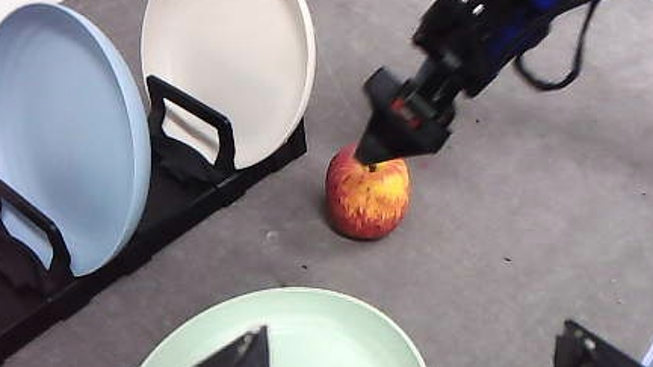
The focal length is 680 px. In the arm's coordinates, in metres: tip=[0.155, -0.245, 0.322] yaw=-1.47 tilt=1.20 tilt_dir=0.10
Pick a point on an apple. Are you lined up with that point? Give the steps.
Apple: at (368, 192)
Going straight down, the gripper lands: below the image
Error right in the image ≈ -0.033 m
Error up in the image ≈ 0.325 m
Image right, in the arm's axes = (cos(yaw), sin(yaw)) = (cos(-1.47), sin(-1.47)) = (0.101, -0.995)
Image up, in the arm's axes = (-sin(yaw), cos(yaw)) = (0.995, 0.101)
Move = error right * image right + error up * image up = -0.033 * (0.101, -0.995) + 0.325 * (0.995, 0.101) = (0.320, 0.066) m
New position = tip + move = (0.155, -0.245) + (0.320, 0.066) = (0.475, -0.179) m
Length of the move = sqrt(0.320^2 + 0.066^2) = 0.327 m
Lined up (within 0.02 m)? 0.327 >= 0.02, so no
